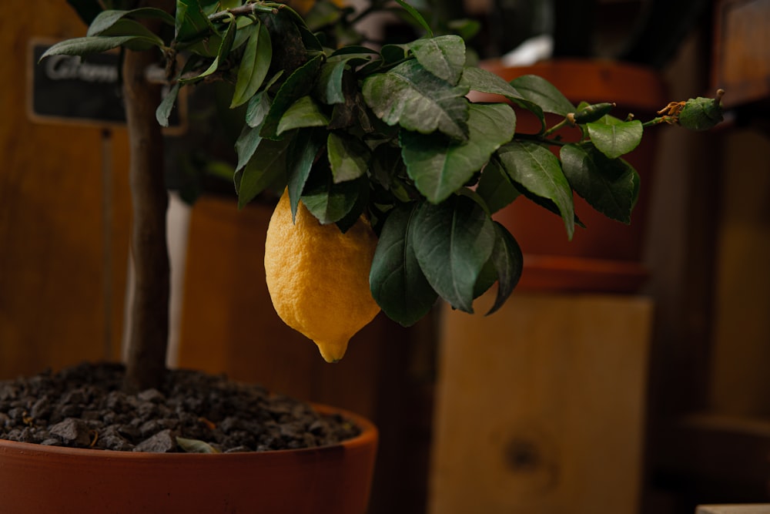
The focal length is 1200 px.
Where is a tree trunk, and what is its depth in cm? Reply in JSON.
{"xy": [145, 227], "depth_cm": 72.5}
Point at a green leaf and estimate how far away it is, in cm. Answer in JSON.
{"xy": [400, 271], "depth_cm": 58.8}
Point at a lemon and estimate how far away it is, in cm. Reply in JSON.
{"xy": [320, 277], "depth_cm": 61.6}
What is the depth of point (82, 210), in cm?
100.5
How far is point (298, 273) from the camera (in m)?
0.62
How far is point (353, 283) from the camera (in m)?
0.62
